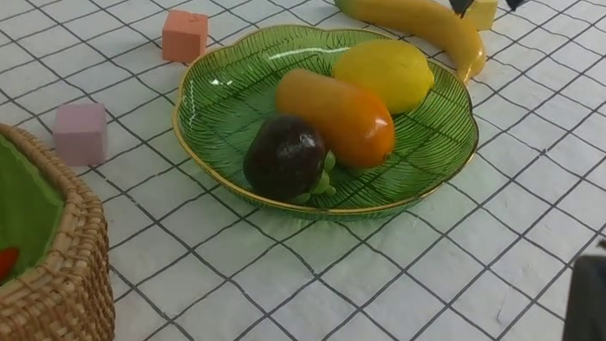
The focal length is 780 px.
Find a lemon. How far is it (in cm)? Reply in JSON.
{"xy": [382, 65], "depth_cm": 67.0}
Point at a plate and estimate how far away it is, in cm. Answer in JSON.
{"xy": [228, 84], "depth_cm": 70.9}
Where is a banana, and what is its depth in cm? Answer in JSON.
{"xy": [397, 10], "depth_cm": 84.0}
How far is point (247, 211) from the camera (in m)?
0.609
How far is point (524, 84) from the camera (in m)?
0.796
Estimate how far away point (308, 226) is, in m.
0.600
